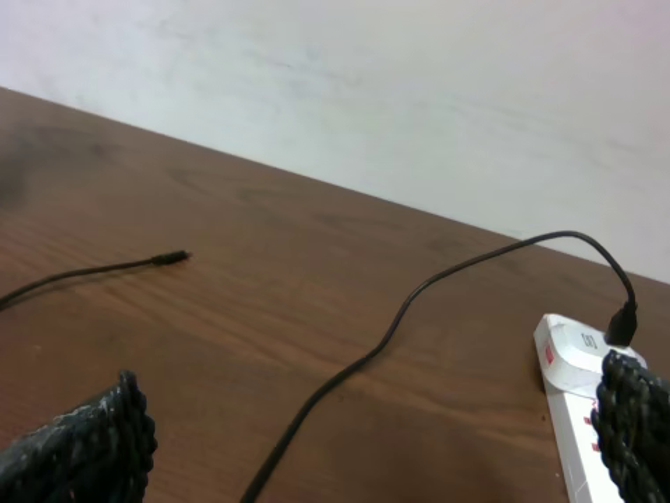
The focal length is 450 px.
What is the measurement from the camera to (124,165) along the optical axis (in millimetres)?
562

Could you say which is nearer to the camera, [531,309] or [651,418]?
[651,418]

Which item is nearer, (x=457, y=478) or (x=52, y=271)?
(x=457, y=478)

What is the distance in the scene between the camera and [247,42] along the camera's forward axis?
0.576 metres

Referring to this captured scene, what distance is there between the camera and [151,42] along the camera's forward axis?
0.611m

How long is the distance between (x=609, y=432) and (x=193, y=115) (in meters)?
0.652

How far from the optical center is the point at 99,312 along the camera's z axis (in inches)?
13.56

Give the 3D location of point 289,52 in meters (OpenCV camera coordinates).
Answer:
(-0.056, -0.249, 0.568)

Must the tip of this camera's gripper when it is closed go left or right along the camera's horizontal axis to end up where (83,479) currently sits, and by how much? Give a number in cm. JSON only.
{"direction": "left", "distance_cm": 4.9}

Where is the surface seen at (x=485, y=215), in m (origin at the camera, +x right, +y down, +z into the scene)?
(0.202, -0.048, 0.597)

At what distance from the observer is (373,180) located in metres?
0.614

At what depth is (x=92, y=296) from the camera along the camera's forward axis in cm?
35.6

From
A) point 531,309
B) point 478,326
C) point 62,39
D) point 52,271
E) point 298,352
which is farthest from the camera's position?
point 62,39

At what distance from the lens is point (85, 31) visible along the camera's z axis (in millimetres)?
630

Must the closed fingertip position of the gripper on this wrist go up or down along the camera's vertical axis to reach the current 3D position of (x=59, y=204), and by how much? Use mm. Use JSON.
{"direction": "up", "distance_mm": 80}

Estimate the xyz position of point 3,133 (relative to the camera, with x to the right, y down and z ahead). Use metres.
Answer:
(-0.405, -0.145, 0.574)

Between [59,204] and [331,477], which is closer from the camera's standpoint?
[331,477]

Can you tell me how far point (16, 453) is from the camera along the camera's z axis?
68mm

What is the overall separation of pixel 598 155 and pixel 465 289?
249 mm

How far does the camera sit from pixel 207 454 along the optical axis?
10.28 inches

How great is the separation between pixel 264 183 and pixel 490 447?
1.357ft

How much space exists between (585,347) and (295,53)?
18.27 inches

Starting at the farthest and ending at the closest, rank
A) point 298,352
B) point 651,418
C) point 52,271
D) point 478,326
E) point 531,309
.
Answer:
point 531,309, point 478,326, point 52,271, point 298,352, point 651,418

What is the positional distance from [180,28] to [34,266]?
372mm

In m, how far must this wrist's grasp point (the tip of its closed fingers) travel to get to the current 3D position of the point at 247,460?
0.196

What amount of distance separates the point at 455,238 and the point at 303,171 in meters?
0.229

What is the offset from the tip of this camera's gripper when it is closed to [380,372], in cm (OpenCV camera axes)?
(2.9, 5.7, 24.6)
